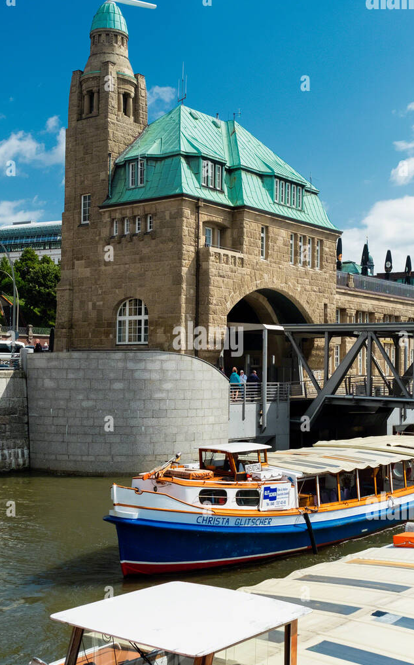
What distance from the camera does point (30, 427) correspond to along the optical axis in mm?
33087

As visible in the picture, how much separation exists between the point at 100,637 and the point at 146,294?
33.2 meters

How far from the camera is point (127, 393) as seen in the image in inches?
1243

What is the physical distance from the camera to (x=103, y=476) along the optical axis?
31080 mm

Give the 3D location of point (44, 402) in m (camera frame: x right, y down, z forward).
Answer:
(-7.29, 3.15, 32.86)

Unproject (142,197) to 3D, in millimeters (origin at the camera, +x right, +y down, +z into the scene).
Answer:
(-3502, -7256, 40268)

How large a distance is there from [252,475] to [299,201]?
29.5m

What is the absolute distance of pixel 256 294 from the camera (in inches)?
1731

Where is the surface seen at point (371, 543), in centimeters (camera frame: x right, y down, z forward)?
(513, 656, 2263)

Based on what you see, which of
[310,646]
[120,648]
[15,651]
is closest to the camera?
[120,648]

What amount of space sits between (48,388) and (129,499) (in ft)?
51.6

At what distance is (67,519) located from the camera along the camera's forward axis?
23.2 metres

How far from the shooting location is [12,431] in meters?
32.4

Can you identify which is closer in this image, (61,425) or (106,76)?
(61,425)

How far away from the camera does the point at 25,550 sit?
63.9 ft

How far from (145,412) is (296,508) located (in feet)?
40.9

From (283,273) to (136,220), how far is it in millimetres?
9270

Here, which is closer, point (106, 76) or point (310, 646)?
point (310, 646)

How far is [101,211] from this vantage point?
42.8 meters

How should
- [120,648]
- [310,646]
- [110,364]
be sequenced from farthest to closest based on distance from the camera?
[110,364], [310,646], [120,648]

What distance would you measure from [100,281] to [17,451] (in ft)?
42.8

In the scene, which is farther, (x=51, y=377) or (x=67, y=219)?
(x=67, y=219)

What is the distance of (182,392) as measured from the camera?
3250cm
